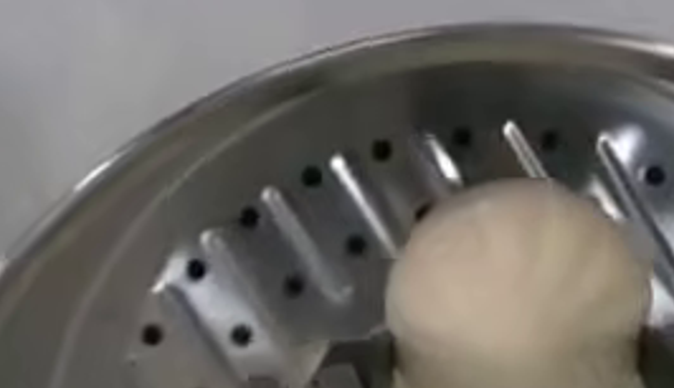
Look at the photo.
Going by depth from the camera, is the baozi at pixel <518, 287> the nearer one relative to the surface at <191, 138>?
no
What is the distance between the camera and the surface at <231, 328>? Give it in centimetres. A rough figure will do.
Depth: 27 centimetres.
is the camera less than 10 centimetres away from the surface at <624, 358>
no
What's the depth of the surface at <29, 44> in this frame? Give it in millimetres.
Maybe 422 millimetres.
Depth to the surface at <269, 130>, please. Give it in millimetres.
Somewhere near 260 millimetres.
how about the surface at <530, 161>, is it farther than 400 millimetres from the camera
no
